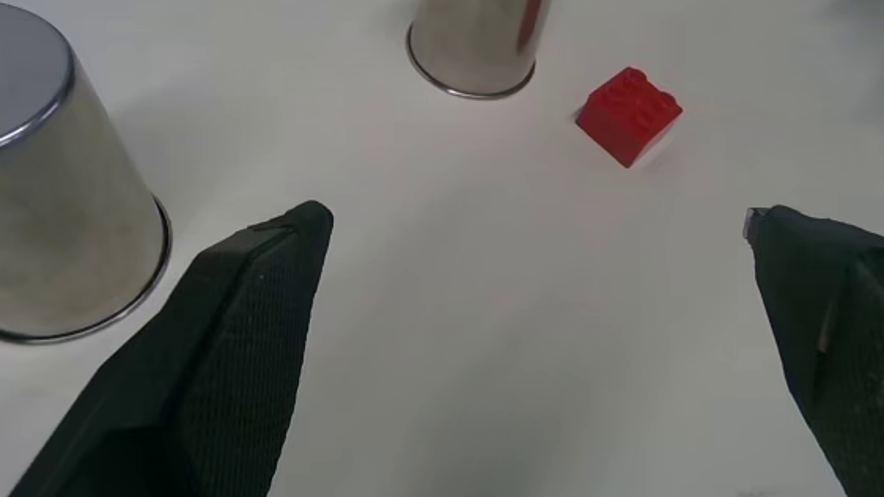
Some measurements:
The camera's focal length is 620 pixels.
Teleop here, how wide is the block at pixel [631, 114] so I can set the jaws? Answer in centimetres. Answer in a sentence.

A grasp on the block at pixel [631, 114] requires a jaw opening of about 3.5 cm.

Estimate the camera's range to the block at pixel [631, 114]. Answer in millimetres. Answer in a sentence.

The block at pixel [631, 114] has a depth from the camera of 261 mm.

